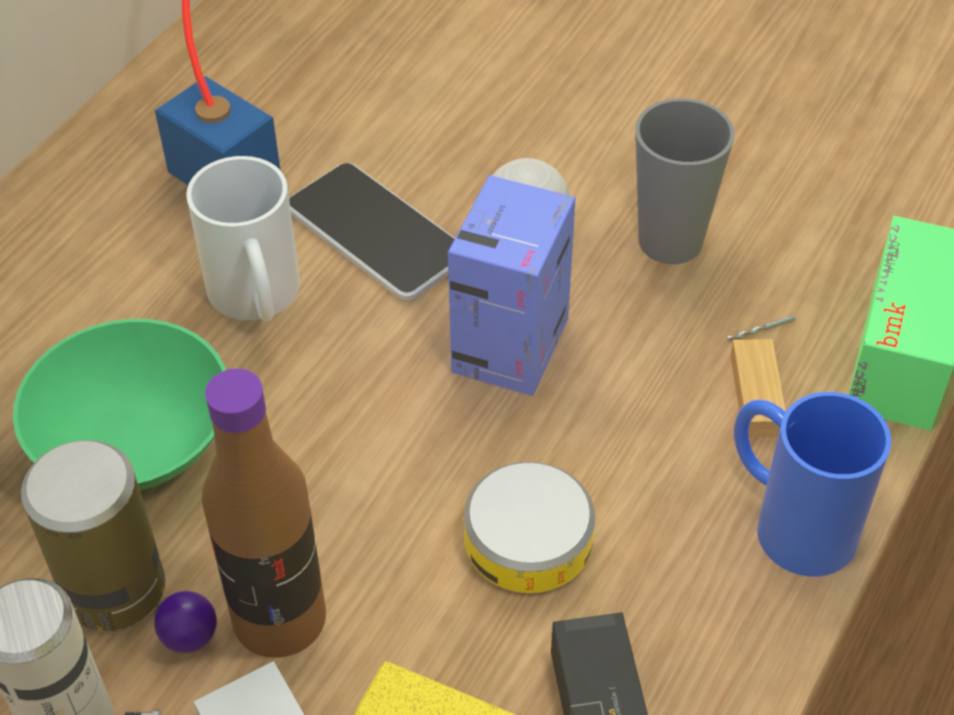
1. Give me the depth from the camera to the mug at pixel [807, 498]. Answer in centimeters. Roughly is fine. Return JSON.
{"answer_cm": 95}
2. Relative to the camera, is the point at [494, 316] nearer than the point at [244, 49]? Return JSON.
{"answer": true}
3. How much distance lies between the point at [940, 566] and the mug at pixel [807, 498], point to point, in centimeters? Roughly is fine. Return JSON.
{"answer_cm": 91}
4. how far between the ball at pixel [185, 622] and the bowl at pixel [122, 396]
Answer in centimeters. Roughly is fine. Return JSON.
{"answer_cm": 22}
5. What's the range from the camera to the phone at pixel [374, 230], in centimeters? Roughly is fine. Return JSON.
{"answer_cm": 120}
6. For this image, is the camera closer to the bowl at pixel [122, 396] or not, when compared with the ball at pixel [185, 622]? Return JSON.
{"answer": false}
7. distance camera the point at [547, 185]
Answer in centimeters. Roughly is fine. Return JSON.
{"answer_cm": 115}
